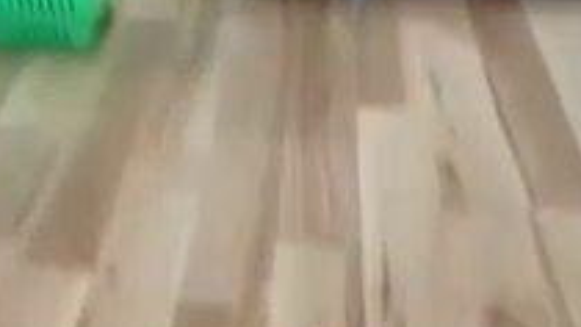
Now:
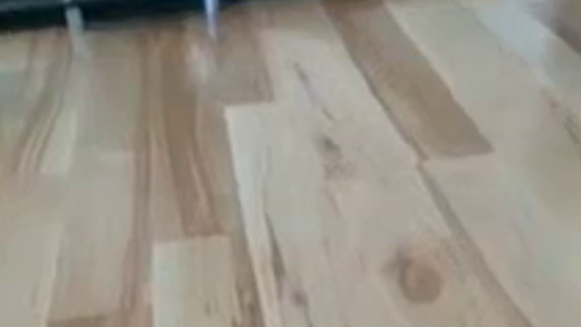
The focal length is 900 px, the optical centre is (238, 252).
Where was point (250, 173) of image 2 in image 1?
[373, 185]
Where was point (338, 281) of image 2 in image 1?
[438, 319]
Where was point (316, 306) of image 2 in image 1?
out of view
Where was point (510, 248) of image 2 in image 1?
out of view
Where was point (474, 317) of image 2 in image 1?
out of view
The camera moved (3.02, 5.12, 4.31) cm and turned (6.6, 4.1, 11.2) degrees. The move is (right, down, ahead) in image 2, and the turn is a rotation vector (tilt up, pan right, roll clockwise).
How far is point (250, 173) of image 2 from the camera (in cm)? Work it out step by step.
Same point in image 1: (373, 185)
Lens distortion: small
With the camera's turn undone = (373, 185) rotated by (-6.6, -4.1, -11.2) degrees = (302, 270)
Disparity in y = 270 − 173 = 97 px
Pixels from centre = 270 − 252 = 18 px
Depth = (focal length × move down − pixels from centre × move ahead) ÷ disparity = (900 × 5.12 − 18 × 4.31) ÷ 97 = (4608 − 77.58) ÷ 97 = 4530.42 ÷ 97 = 46.7 cm
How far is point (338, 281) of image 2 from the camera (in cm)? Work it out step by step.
Same point in image 1: (438, 319)
Lens distortion: small
With the camera's turn undone = (438, 319) rotated by (-6.6, -4.1, -11.2) degrees = (393, 388)
Disparity in y = 388 − 281 = 107 px
Pixels from centre = 388 − 252 = 136 px
Depth = (focal length × move down − pixels from centre × move ahead) ÷ disparity = (900 × 5.12 − 136 × 4.31) ÷ 107 = (4608 − 586.16) ÷ 107 = 4021.84 ÷ 107 = 37.6 cm
